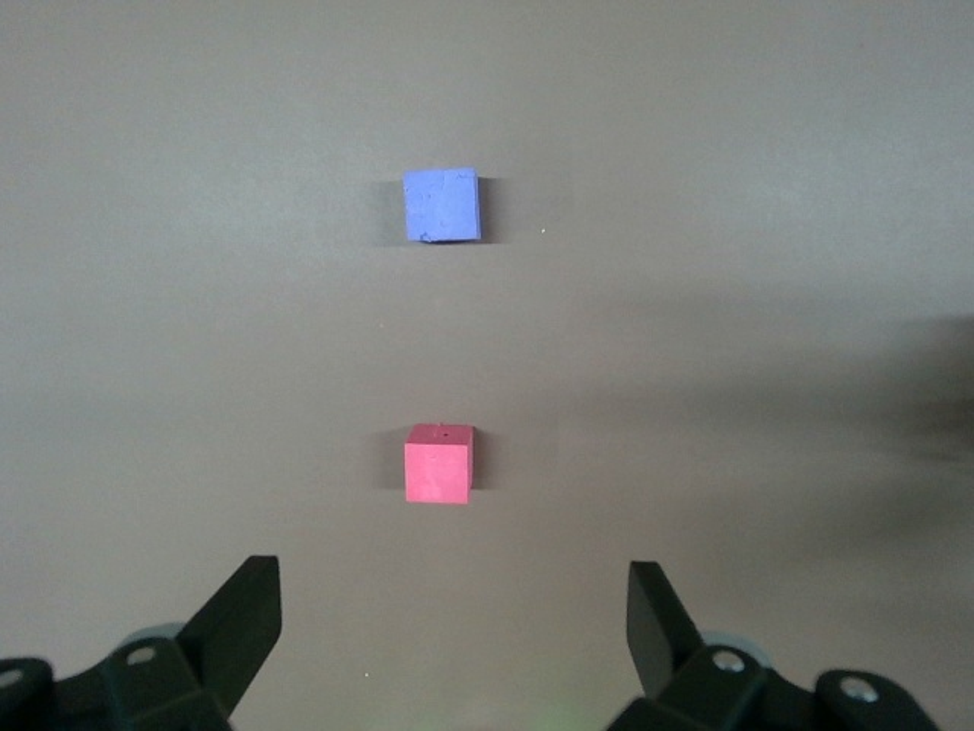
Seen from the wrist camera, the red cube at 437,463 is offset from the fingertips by 1.6 in to the left.
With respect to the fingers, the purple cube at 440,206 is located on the left.
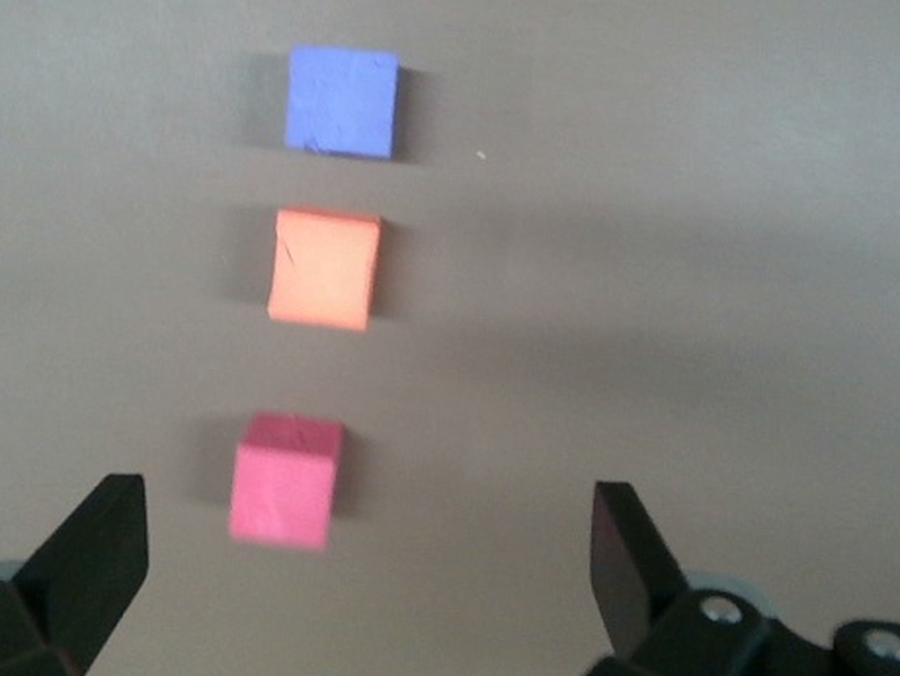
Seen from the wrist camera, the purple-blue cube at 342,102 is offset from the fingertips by 1.3 in to the left.
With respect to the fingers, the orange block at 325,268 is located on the left.
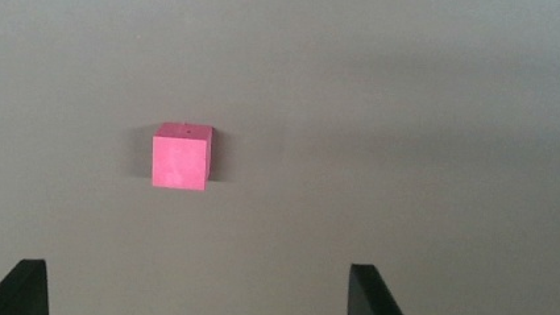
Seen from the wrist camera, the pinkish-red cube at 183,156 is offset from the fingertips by 1.7 in to the left.
